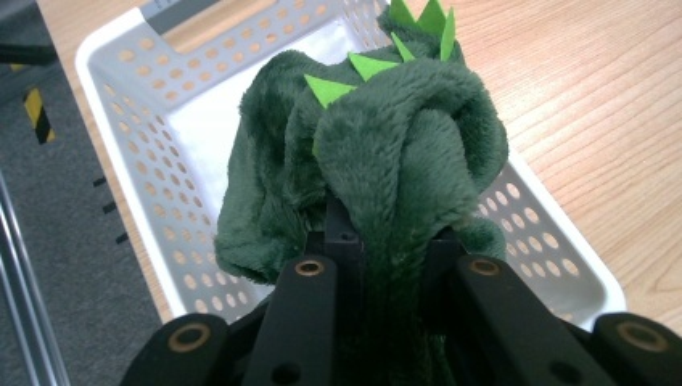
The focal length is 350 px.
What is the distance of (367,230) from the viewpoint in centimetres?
8.3

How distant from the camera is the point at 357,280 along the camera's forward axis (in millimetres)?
80

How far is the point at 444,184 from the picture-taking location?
82 mm

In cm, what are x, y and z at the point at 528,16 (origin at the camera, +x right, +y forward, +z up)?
(13.7, 25.4, 12.9)

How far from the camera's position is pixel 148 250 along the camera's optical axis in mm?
167

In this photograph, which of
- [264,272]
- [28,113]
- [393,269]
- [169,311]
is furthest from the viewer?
[28,113]

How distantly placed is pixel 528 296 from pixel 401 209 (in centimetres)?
3.2

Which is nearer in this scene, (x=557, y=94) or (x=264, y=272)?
(x=264, y=272)

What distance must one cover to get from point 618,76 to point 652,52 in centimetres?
2.9

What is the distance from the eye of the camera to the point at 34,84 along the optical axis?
1.00 metres

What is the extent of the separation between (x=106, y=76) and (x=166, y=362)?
0.704ft

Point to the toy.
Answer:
(402, 161)

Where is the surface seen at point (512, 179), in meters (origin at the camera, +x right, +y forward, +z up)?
(0.080, 0.163, 0.007)

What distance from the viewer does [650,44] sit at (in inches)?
9.42

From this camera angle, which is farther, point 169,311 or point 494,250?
point 169,311

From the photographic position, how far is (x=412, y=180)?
8.3 cm

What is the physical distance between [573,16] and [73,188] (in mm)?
1114

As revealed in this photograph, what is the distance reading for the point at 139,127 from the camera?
8.41 inches
